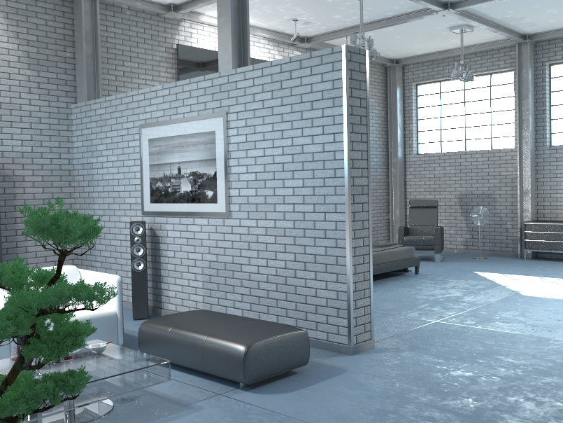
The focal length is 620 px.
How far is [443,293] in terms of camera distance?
25.4 ft

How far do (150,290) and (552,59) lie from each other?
819 cm

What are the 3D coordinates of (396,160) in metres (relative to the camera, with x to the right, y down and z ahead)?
(2.42, -1.09, 13.01)

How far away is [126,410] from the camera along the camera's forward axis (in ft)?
12.9

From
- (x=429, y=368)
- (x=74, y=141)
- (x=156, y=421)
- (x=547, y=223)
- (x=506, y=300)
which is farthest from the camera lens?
(x=547, y=223)

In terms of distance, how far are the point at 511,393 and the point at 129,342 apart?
3.35 metres

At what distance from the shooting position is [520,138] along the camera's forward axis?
11100 millimetres

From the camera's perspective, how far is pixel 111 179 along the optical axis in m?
7.48

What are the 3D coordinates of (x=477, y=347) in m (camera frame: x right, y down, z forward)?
(1.64, 1.14, 5.13)

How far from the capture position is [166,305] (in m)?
6.80

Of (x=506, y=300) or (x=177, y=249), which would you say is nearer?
(x=177, y=249)

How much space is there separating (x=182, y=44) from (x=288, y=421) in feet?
22.2

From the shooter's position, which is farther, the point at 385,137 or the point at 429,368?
the point at 385,137

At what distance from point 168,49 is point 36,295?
7855mm

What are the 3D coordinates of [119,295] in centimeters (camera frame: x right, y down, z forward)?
(-136, 71, 530)

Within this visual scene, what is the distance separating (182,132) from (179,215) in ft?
2.84

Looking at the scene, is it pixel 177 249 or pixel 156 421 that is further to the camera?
pixel 177 249

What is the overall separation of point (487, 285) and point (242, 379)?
5.08 meters

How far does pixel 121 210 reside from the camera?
7.36m

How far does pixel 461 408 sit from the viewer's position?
375cm

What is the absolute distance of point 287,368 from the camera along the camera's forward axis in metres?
4.44

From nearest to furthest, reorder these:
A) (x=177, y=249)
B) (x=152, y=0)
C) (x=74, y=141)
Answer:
(x=177, y=249) < (x=74, y=141) < (x=152, y=0)

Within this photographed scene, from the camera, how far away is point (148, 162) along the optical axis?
22.6 ft
